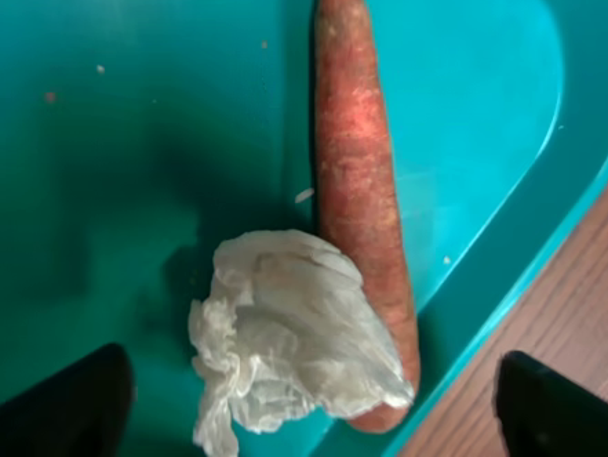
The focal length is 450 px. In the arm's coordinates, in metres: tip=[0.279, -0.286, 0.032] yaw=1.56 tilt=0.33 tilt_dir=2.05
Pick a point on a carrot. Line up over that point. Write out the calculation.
Carrot: pixel (352, 138)
Spot straight below the gripper: (305, 356)
Gap right in the picture: about 0.017 m
Gap up in the picture: about 0.045 m
Picture right, in the arm's axes = (cos(yaw), sin(yaw)) = (cos(1.56), sin(1.56)) = (0.011, 1.000)
Picture up, in the arm's axes = (-sin(yaw), cos(yaw)) = (-1.000, 0.011)
Move = gap right * picture right + gap up * picture up = 0.017 * (0.011, 1.000) + 0.045 * (-1.000, 0.011) = (-0.045, 0.017) m
Goal = tip + move = (0.279, -0.286) + (-0.045, 0.017) = (0.234, -0.269) m
Length of the move = sqrt((-0.045)^2 + 0.017^2) = 0.048 m
Lined up already (within 0.02 m)? 0.048 >= 0.02, so no
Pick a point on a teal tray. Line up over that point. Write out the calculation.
Teal tray: pixel (91, 120)
Spot straight below the gripper: (305, 356)
Gap right in the picture: about -0.043 m
Gap up in the picture: about 0.049 m
Picture right, in the arm's axes = (cos(yaw), sin(yaw)) = (cos(1.56), sin(1.56)) = (0.011, 1.000)
Picture up, in the arm's axes = (-sin(yaw), cos(yaw)) = (-1.000, 0.011)
Move = gap right * picture right + gap up * picture up = -0.043 * (0.011, 1.000) + 0.049 * (-1.000, 0.011) = (-0.049, -0.042) m
Goal = tip + move = (0.279, -0.286) + (-0.049, -0.042) = (0.230, -0.328) m
Length of the move = sqrt((-0.049)^2 + (-0.042)^2) = 0.065 m
Lined up already (within 0.02 m)? 0.065 >= 0.02, so no
